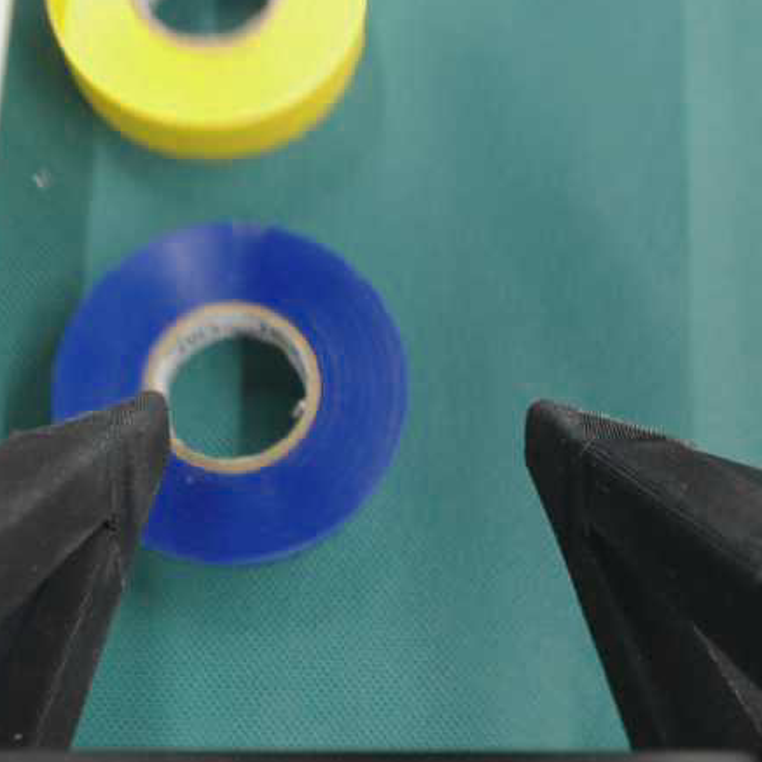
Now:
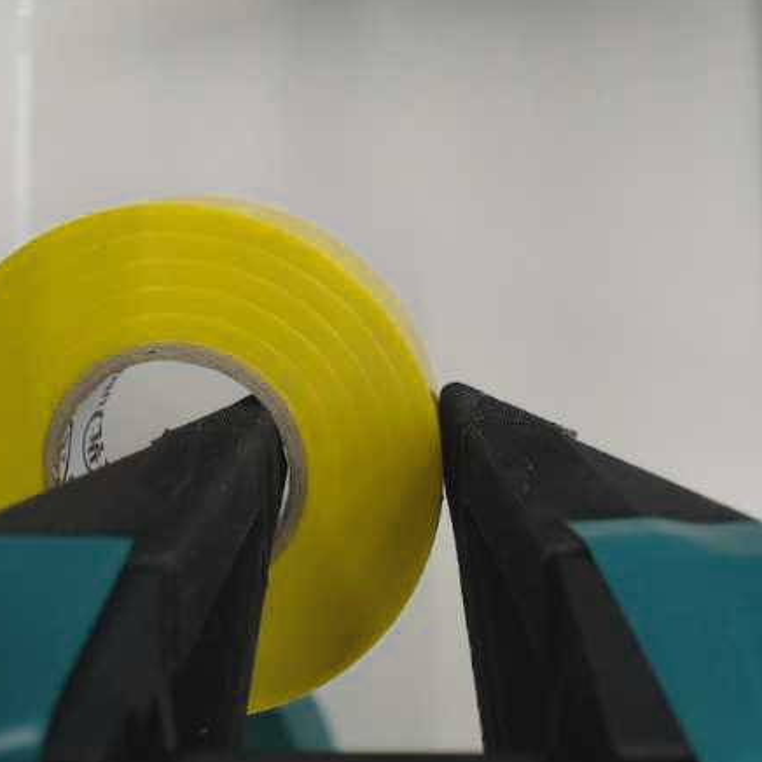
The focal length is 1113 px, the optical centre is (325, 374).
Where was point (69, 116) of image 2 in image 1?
out of view
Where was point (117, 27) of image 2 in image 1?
out of view
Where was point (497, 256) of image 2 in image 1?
out of view
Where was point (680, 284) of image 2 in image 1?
out of view
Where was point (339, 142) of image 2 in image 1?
out of view
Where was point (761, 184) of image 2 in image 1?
out of view
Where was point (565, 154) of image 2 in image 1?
out of view
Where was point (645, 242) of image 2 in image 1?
out of view
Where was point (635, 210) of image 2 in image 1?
out of view
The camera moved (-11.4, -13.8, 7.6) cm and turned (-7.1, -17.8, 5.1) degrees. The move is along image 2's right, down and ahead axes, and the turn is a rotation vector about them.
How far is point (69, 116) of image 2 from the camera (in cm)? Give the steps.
In image 1: out of view, so can't triangulate
Depth by eye ≈ 25.0 cm
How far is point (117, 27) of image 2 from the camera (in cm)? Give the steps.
In image 1: out of view, so can't triangulate
Depth by eye ≈ 24.9 cm
